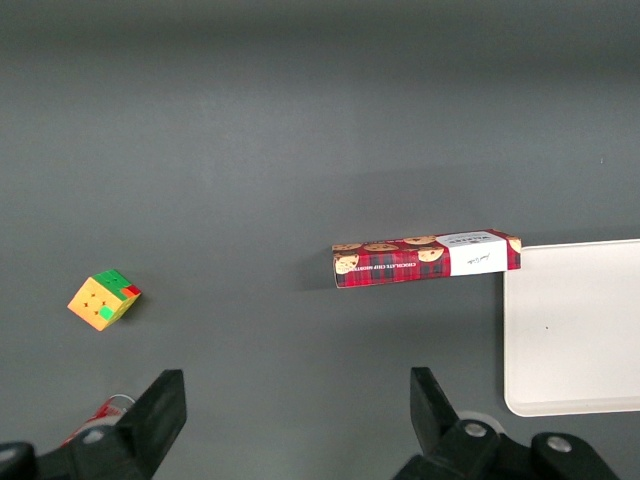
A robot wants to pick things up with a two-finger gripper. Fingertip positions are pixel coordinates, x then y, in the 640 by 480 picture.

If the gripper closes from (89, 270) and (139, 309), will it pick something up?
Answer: Yes

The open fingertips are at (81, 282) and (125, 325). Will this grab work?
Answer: Yes

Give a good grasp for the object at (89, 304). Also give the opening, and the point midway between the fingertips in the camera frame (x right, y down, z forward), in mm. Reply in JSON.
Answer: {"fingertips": [[100, 269], [116, 327]], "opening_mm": 89, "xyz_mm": [-311, 78, 559]}

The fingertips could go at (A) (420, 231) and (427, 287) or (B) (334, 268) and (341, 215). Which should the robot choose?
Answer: A

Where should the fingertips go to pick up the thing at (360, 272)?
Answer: [[420, 232], [422, 287]]

